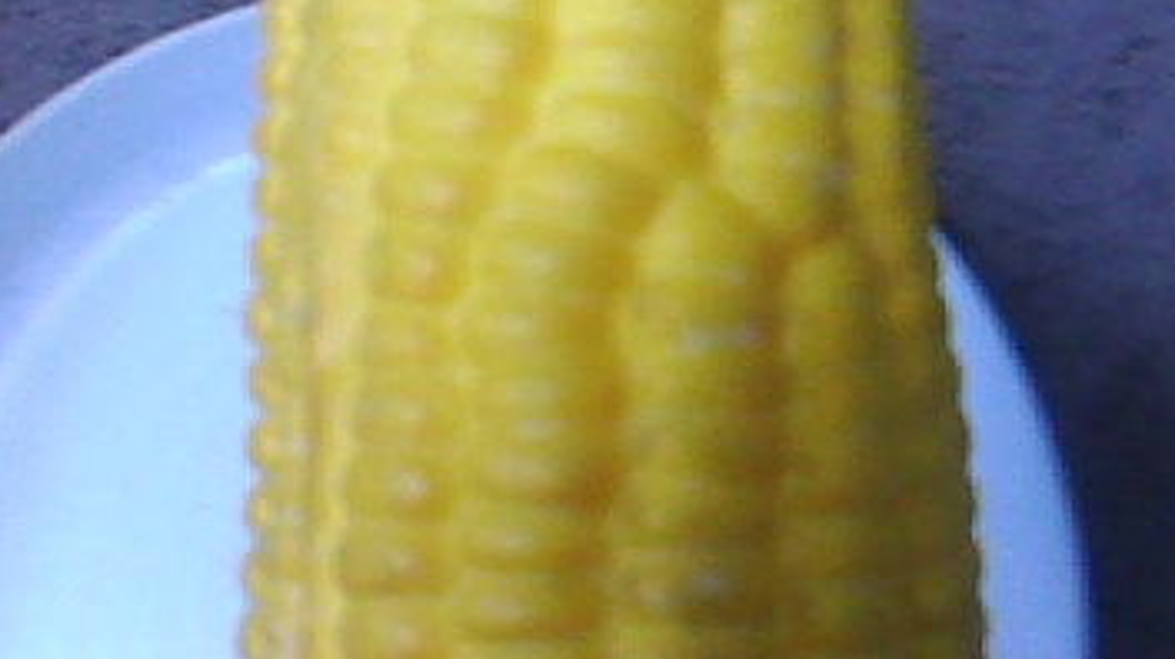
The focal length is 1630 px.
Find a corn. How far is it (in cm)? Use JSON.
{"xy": [617, 627], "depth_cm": 8.1}
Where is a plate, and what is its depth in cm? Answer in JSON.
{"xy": [1, 554], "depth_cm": 25.0}
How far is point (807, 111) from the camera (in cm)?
8.9
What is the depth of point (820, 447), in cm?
8.6
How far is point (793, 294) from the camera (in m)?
0.086
